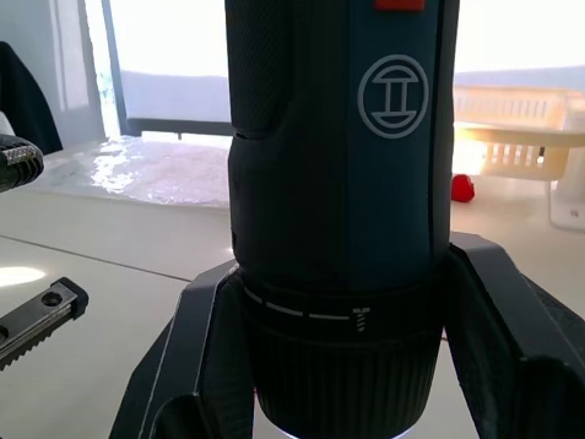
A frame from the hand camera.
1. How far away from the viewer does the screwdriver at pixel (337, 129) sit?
69 mm
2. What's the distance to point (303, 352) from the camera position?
80 mm
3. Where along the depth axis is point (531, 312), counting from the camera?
66 mm
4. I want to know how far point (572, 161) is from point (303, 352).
455 mm
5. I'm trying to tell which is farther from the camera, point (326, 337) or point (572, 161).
point (572, 161)
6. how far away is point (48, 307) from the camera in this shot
154 mm
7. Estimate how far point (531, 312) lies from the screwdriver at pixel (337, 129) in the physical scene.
38 mm
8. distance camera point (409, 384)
87 mm
